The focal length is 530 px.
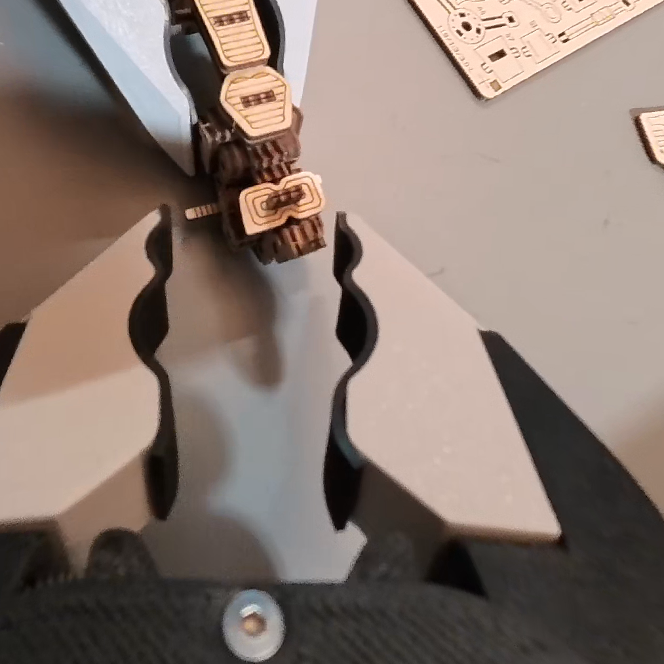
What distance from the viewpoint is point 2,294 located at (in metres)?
0.135

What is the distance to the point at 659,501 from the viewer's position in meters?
0.204

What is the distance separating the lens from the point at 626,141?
0.225m

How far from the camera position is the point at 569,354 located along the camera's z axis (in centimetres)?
20.0

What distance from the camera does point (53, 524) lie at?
62 millimetres

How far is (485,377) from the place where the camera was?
8.8 cm

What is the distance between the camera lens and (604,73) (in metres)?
0.227

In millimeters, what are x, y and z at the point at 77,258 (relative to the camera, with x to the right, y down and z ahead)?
(-75, -22, 143)

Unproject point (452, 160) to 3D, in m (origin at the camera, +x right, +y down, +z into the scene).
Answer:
(0.043, -0.065, 0.195)

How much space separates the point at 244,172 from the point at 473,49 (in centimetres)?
12.1

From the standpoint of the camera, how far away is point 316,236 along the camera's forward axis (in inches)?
5.21

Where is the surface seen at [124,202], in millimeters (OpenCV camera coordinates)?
(-64, -40, 150)

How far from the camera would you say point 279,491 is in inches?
6.22

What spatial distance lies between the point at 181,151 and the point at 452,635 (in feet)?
0.433
